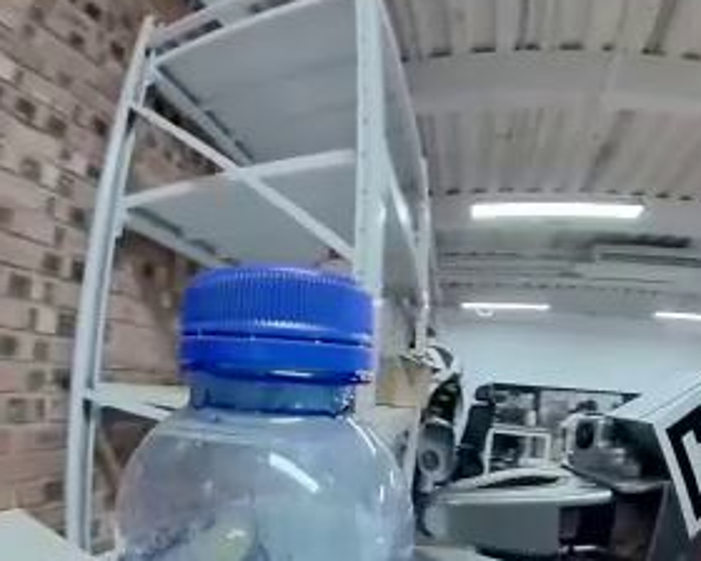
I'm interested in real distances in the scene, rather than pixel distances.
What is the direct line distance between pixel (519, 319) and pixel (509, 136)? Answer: About 3.62 m.
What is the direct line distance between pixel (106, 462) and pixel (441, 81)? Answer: About 2.46 m.
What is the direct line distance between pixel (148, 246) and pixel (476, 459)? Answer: About 3.22 m.
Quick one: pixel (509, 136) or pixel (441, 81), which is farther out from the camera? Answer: Pixel (509, 136) is deeper.
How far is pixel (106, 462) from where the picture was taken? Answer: Estimated at 0.70 m.
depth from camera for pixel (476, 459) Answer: I'd say 3.12 m.
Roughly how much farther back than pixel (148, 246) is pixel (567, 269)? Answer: Pixel (567, 269) sits 3.62 m further back.
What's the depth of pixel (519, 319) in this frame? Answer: It's about 5.80 m away.
